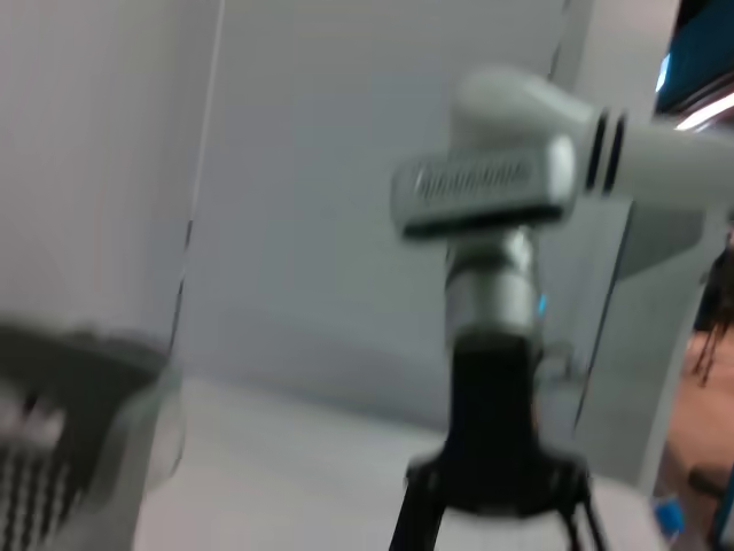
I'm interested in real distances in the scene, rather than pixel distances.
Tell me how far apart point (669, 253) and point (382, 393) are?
0.495m

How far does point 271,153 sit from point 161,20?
0.633ft

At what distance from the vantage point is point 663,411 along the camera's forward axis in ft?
3.499

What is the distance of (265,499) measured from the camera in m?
0.612

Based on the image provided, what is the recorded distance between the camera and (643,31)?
800mm

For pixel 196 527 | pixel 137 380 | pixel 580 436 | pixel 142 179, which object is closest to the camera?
pixel 137 380

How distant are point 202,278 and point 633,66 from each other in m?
0.571

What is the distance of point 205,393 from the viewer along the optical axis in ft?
2.792

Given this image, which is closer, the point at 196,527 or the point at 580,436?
the point at 196,527

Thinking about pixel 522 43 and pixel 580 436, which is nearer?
pixel 522 43

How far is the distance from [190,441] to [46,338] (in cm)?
39.1

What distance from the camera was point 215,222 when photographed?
864mm

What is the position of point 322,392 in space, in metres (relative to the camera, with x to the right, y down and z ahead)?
(-0.046, 0.141, 0.879)

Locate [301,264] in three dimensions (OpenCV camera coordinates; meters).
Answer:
(-0.072, -0.019, 0.860)

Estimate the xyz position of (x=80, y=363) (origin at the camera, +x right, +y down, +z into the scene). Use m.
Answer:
(-0.132, 0.039, 0.334)

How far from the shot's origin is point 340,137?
832 millimetres

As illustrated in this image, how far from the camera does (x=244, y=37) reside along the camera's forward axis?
2.722 feet

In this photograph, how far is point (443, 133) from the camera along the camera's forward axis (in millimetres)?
818

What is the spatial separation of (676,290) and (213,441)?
71.9 cm

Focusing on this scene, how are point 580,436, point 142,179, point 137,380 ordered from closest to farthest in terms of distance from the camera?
1. point 137,380
2. point 142,179
3. point 580,436

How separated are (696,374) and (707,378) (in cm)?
5.8

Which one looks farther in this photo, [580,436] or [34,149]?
[580,436]

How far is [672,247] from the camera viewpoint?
1.041 metres
